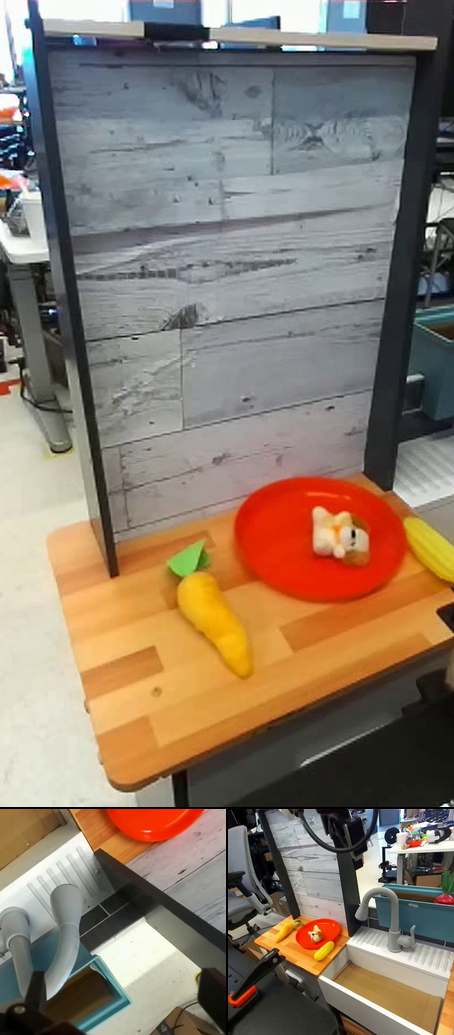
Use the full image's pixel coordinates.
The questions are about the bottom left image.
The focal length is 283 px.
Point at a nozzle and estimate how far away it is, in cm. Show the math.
Pixel: (68, 938)
Opposite edges: (59, 989), (68, 884)
Size in the image = sqrt((68 - 59)**2 + (989 - 884)**2) = 105 px
True size ~ 10.7 cm
Distance from the camera = focal length * true size / size in the image = 283 * 10.7 / 105 = 28.8 cm
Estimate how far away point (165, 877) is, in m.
0.37
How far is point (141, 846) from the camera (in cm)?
43.9
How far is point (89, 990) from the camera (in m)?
0.40
